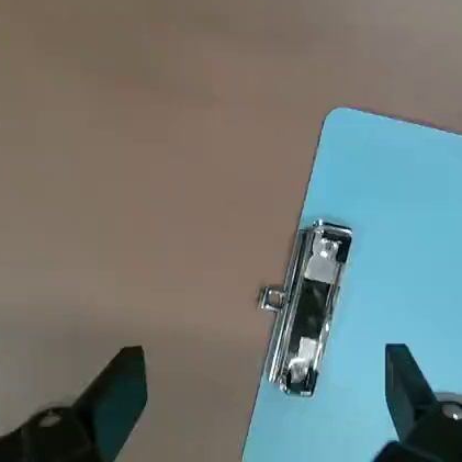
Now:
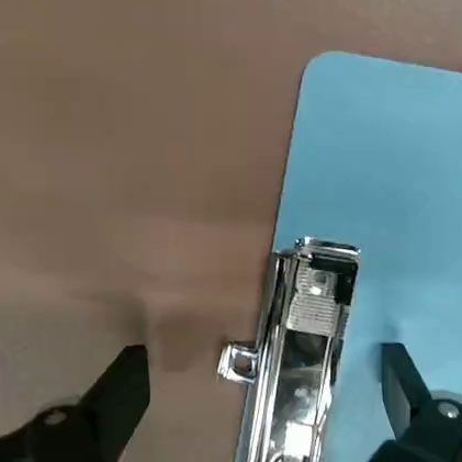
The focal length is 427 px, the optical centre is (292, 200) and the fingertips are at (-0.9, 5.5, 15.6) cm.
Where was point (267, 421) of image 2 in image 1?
[288, 336]
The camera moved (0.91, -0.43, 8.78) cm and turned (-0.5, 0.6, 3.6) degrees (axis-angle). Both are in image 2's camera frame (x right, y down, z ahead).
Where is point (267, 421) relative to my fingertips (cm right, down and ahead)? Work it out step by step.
In image 1: (288, 336)
Lens distortion: small
With the camera's turn undone = (288, 336) rotated by (0.5, -0.6, -3.6) degrees = (292, 332)
Parallax in y = 332 - 421 = -89 px
Pixels from centre = 332 - 200 = 132 px
Depth = (focal length * move down - pixels from centre * move ahead) / parallax = (427 * (-0.43) - 132 * 8.78) / (-89) = (-183.61 - 1158.96) / (-89) = -1342.57 / (-89) = 15.1 cm
Right of the camera = (x - centre x) * depth / focal length = (267 - 292) * 15.1 / 427 = -0.9 cm
Down from the camera = (y - centre y) * depth / focal length = (421 - 200) * 15.1 / 427 = 7.8 cm
Offset = (right, down, depth) - fingertips = (-0.9, 7.8, 15.1) - (-0.9, 5.5, 15.6) = (0.0, 2.3, -0.5) cm
Is that point where the fingertips would close? no
